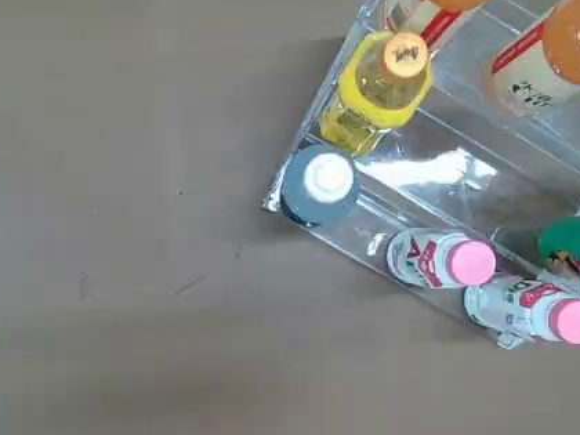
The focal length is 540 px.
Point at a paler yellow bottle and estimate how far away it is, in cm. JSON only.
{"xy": [385, 76], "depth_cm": 34.6}
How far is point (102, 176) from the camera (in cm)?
64.5
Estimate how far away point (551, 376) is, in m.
0.670
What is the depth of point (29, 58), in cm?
63.3
